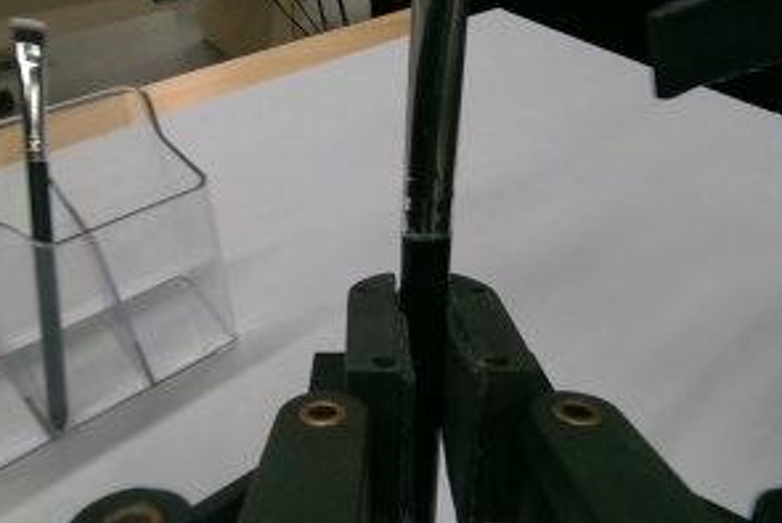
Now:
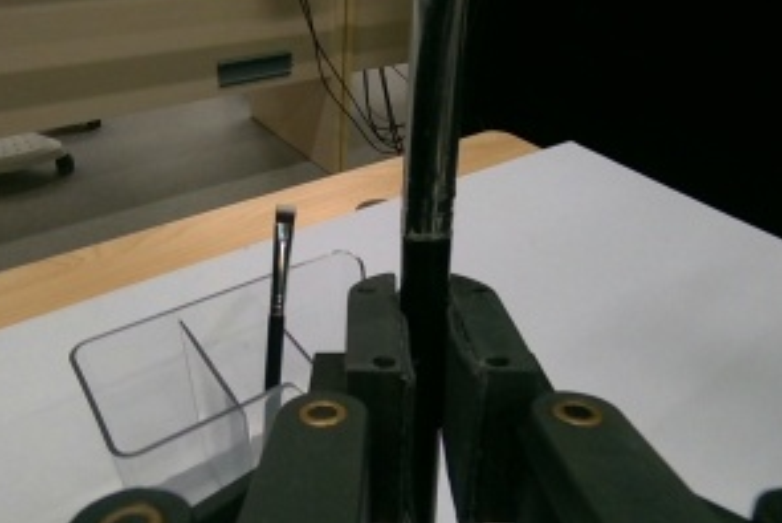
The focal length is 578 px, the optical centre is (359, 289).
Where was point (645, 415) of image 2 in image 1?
[532, 279]
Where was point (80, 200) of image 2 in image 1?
hidden
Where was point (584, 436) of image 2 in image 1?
on the gripper
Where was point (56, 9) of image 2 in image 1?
out of view
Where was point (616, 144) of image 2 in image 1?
[578, 36]
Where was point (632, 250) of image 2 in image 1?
[547, 114]
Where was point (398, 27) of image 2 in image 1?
out of view
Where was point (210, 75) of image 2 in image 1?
out of view
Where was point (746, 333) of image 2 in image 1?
[662, 189]
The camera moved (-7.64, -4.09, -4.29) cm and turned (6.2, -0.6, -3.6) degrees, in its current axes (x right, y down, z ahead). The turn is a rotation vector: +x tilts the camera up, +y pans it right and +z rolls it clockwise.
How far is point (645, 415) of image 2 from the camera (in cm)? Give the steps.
Match in image 1: (532, 279)
Lens distortion: small
With the camera's turn undone = (532, 279) rotated by (-6.2, 0.6, 3.6) degrees = (538, 353)
Parallax in x = 538 - 645 = -107 px
Pixels from centre = 538 - 359 = 179 px
Depth = (focal length * move right - pixels from centre * move ahead) / parallax = (578 * (-7.64) - 179 * (-4.29)) / (-107) = (-4415.92 - (-767.91)) / (-107) = -3648.01 / (-107) = 34.1 cm
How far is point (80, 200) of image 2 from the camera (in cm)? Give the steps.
Match in image 1: hidden, so can't triangulate
Estimated depth ≈ 164.9 cm
